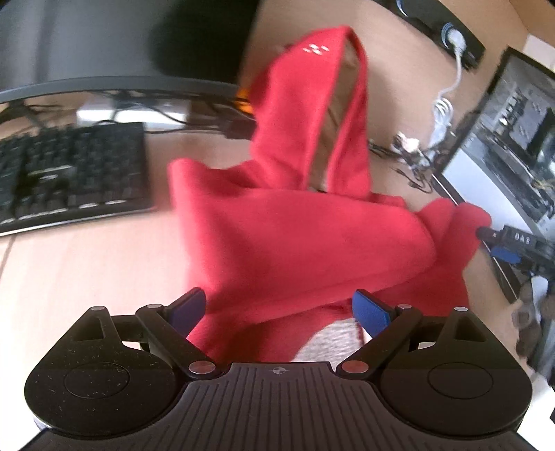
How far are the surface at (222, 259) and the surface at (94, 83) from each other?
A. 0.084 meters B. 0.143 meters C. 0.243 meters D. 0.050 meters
C. 0.243 meters

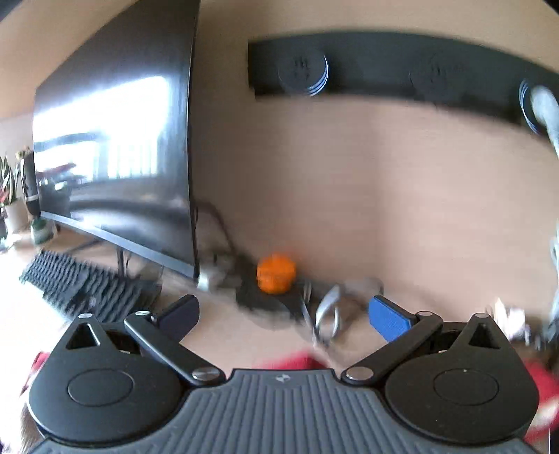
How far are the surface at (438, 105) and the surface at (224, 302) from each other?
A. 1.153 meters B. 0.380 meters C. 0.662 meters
B. 0.380 meters

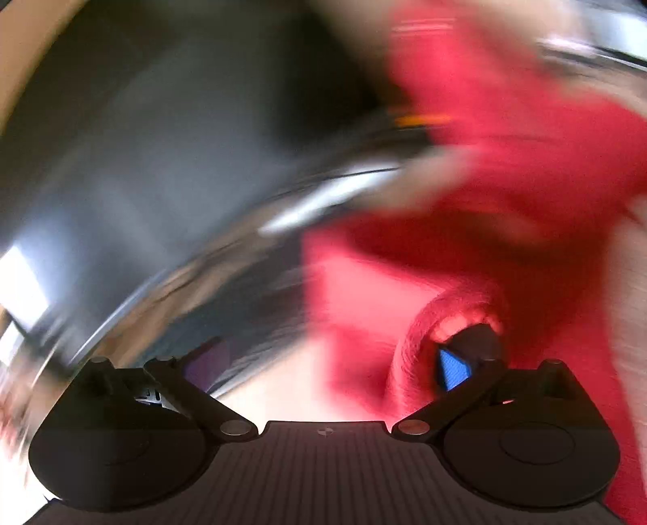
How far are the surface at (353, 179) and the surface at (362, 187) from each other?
0.020 meters

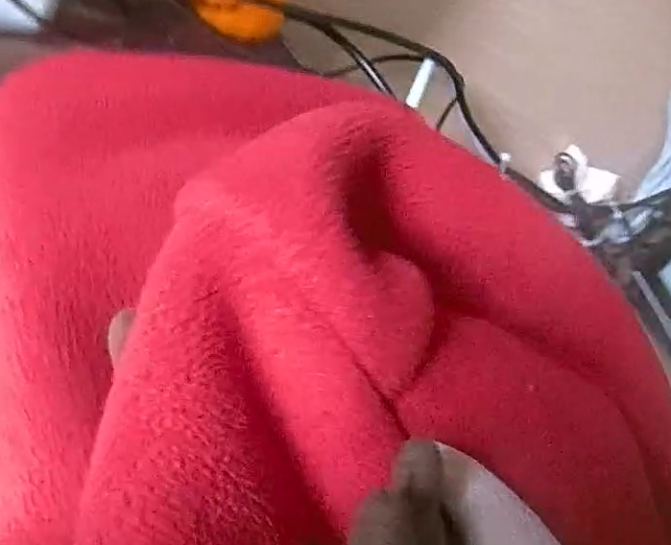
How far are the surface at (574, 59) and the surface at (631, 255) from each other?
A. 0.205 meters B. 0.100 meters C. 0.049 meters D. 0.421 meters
A. 0.205 meters

